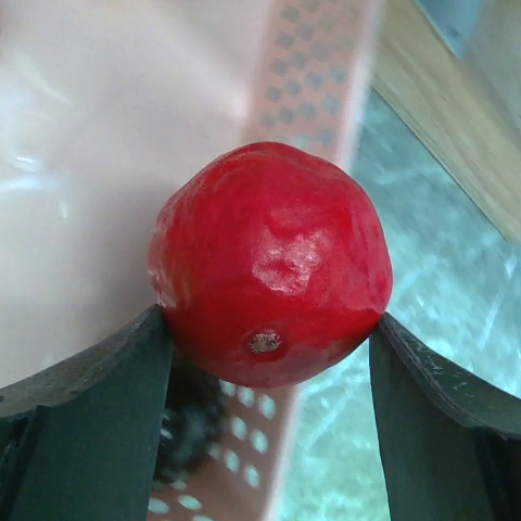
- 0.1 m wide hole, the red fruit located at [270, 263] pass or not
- yep
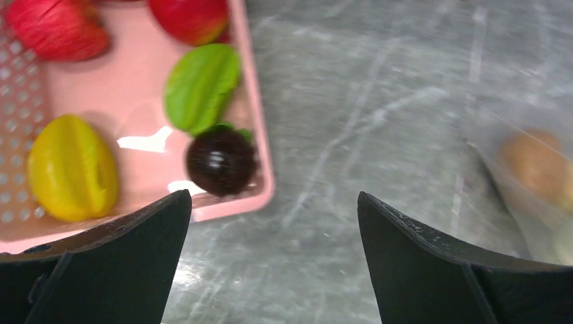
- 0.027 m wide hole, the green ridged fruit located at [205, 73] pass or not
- nope
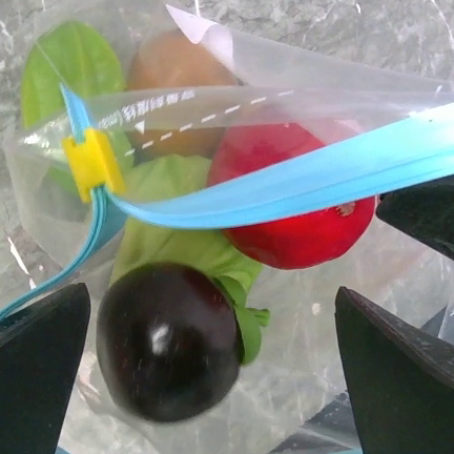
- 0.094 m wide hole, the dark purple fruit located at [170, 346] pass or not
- yep
